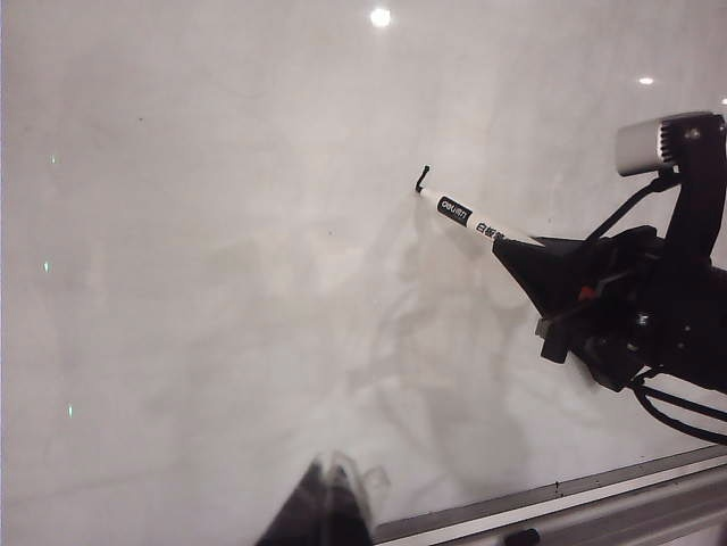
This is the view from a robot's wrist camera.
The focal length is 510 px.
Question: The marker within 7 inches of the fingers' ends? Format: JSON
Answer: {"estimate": false}

